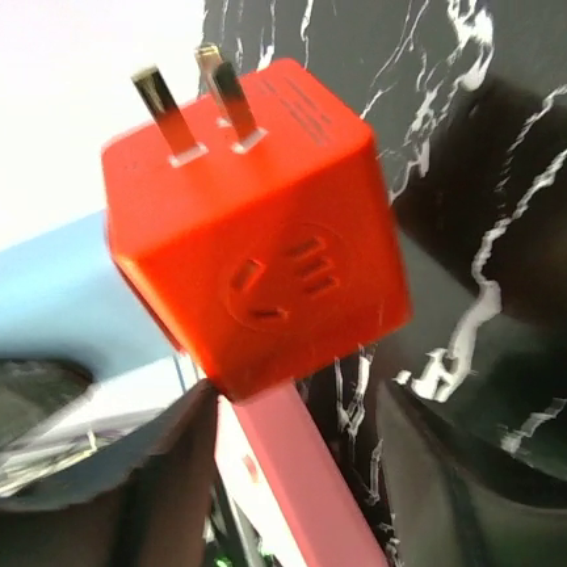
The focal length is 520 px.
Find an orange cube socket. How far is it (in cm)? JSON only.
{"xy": [257, 248], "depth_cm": 10.7}
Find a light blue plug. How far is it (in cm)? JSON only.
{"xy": [51, 295], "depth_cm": 11.7}
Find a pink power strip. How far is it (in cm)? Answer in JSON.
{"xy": [281, 475], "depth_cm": 20.7}
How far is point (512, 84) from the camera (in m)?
0.119
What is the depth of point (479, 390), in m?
0.144
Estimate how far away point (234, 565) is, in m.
0.440
